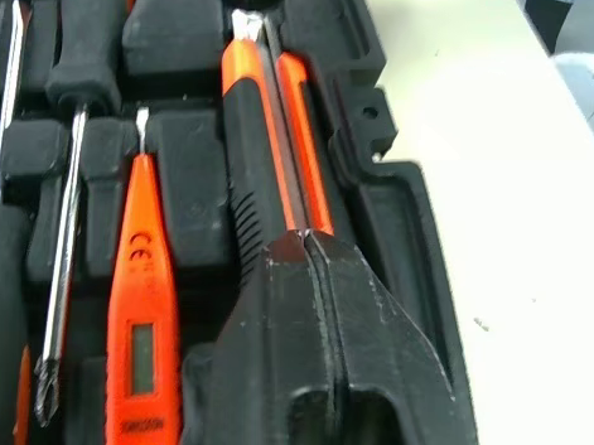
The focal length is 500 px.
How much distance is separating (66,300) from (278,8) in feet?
0.421

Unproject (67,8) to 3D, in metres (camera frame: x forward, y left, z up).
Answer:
(0.168, 0.080, 0.075)

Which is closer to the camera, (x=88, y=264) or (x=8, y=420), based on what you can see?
(x=8, y=420)

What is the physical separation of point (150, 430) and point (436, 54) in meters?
0.174

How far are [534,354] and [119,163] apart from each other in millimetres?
134

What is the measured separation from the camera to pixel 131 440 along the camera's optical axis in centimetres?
11.0

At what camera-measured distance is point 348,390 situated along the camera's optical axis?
0.192 feet

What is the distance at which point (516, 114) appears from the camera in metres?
0.195

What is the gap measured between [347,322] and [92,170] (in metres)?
0.103

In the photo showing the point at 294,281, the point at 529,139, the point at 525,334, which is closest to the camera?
the point at 294,281

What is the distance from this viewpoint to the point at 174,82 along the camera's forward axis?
0.171 m

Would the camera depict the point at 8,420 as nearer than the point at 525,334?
Yes

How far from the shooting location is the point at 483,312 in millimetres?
156

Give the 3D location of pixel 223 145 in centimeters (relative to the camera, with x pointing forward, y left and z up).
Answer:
(14.9, 2.2, 2.3)

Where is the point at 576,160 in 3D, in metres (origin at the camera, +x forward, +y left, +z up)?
(0.187, -0.101, 0.022)

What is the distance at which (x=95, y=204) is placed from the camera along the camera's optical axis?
0.454ft

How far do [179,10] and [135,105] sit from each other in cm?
3.7

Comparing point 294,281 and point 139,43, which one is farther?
point 139,43

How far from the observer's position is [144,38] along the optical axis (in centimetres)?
16.5

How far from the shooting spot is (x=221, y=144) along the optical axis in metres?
0.148

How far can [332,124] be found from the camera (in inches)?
6.10

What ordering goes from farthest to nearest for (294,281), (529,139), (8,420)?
(529,139) > (8,420) > (294,281)

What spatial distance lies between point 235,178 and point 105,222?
3.8 cm
